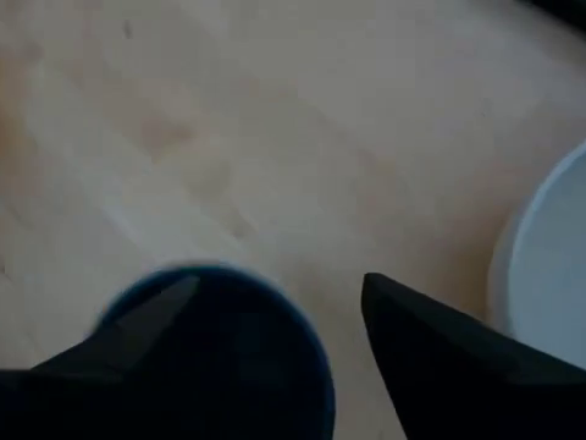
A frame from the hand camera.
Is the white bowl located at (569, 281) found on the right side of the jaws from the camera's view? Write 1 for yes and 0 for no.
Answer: 1
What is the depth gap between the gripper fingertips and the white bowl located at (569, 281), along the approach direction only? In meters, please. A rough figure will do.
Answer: About 0.08 meters.
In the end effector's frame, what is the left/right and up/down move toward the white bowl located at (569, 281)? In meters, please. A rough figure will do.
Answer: 0.15 meters right; 0.04 meters down.
